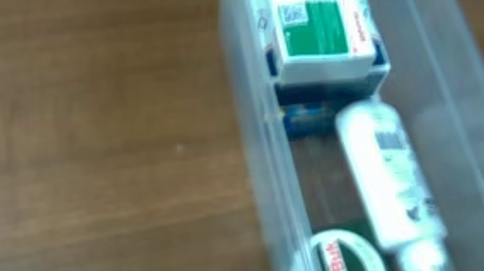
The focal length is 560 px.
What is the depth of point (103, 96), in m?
0.37
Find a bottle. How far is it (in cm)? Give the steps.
Location: (397, 200)
Opposite edges: (372, 223), (432, 198)
Apparent size = sqrt((432 - 372)^2 + (223 - 198)^2) = 65 px
Physical size ≈ 4.0 cm
Depth = focal length * physical size / apparent size = 560 * 4.0 / 65 = 34.5 cm
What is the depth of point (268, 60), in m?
0.30
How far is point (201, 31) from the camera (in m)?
0.40
